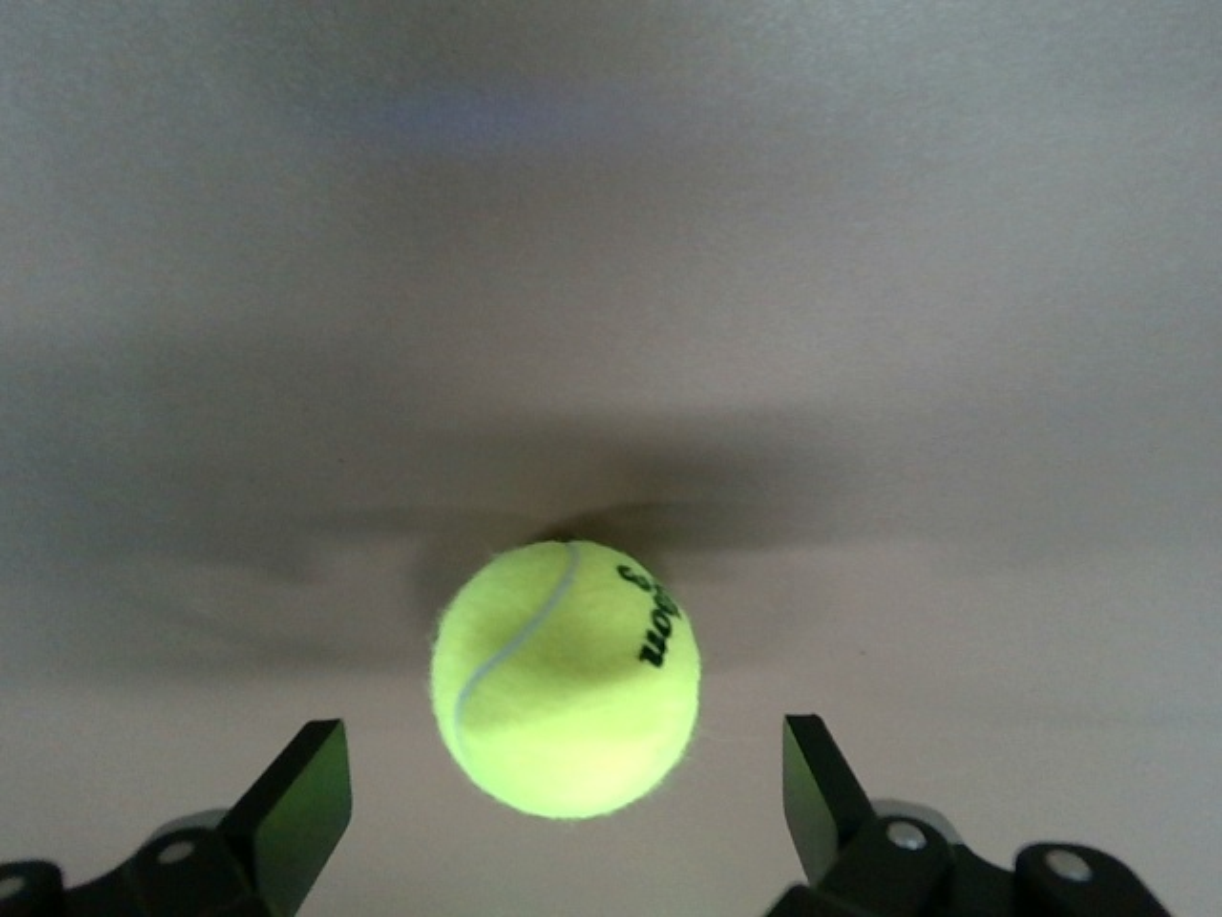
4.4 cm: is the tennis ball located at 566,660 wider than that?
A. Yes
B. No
A. Yes
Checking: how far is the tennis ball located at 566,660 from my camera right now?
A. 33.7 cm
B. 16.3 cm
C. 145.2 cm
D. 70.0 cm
B. 16.3 cm
